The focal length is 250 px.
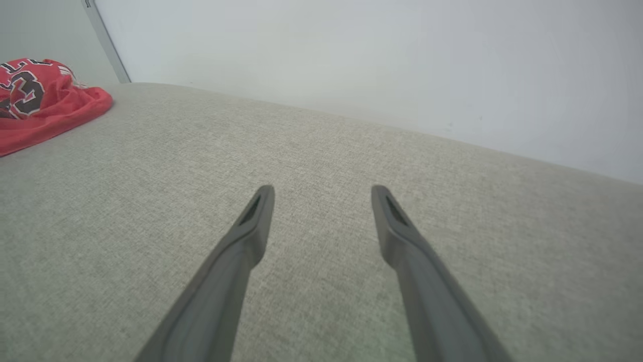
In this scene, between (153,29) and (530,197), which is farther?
(153,29)

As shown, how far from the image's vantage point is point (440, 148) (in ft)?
0.75

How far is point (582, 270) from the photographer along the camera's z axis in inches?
4.74

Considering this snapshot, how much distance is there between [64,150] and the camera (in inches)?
9.26

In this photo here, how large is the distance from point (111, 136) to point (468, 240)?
33.7cm

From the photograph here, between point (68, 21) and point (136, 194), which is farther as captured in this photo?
point (68, 21)

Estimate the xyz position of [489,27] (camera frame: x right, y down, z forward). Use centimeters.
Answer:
(21.1, -18.7, 29.5)

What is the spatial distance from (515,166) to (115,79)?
1.04 meters

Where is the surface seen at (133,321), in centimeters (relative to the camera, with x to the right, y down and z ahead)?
(-8.7, 6.7, 11.0)

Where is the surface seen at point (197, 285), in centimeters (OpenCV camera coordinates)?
(-3.3, 2.9, 6.4)

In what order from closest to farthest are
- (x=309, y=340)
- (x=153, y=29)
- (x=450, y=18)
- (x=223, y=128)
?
(x=309, y=340) → (x=223, y=128) → (x=450, y=18) → (x=153, y=29)

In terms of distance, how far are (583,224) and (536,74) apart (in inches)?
9.62

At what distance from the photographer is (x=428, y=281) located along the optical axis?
0.07m

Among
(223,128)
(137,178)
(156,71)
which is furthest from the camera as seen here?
(156,71)

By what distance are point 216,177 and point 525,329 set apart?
20.2 centimetres

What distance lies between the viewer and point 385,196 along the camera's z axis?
94 millimetres

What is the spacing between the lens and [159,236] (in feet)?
0.48

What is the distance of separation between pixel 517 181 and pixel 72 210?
12.95 inches

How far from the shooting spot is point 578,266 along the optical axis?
12.2 centimetres

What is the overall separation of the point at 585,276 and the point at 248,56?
56.4 centimetres

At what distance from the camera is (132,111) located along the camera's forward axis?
0.31 metres

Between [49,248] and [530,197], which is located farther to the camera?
[530,197]

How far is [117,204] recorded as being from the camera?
169 millimetres
